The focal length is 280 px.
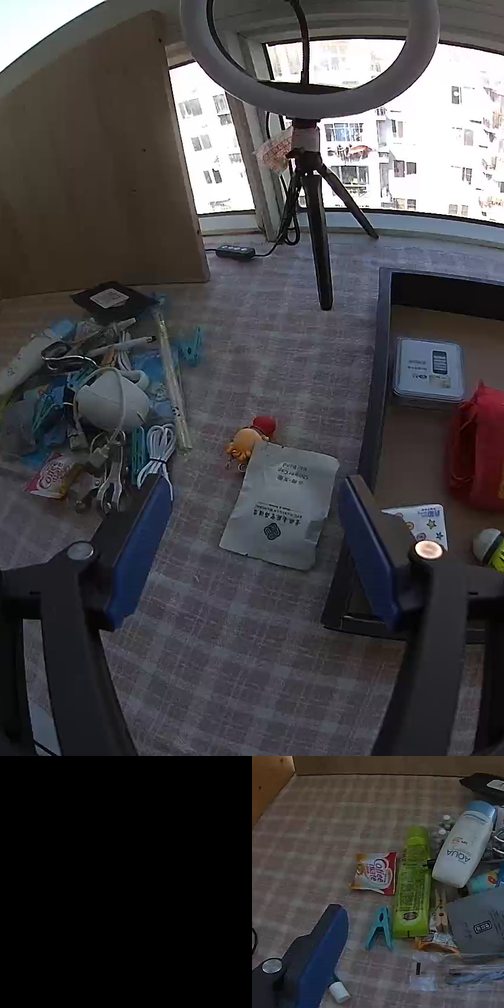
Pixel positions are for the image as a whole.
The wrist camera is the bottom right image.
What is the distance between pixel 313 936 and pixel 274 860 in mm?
358

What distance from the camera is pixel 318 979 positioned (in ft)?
0.297

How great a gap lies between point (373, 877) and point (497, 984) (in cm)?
19.9

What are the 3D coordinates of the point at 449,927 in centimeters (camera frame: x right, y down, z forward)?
(7.6, 5.0, 29.8)

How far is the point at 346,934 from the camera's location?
4.65 inches

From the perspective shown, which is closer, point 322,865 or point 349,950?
point 349,950

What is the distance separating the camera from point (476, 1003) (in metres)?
0.254

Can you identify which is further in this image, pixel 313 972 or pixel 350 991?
pixel 350 991

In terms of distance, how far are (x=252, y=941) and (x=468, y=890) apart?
0.935 ft

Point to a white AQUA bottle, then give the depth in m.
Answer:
(464, 850), 0.298 m

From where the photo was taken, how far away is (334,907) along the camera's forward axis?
0.385ft

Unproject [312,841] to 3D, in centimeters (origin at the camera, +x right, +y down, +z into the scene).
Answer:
(-10.5, -6.1, 43.3)

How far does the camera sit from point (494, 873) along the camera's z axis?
31.9 centimetres

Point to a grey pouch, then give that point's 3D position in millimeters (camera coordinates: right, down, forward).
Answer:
(482,925), at (106, 48, 278)

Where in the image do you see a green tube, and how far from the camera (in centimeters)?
(413,884), 33.9 centimeters

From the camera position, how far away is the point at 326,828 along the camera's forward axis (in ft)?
1.456

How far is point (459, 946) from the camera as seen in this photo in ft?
0.928

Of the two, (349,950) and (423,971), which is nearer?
(423,971)

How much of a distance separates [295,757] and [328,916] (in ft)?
1.706

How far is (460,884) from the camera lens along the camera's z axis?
0.283 meters
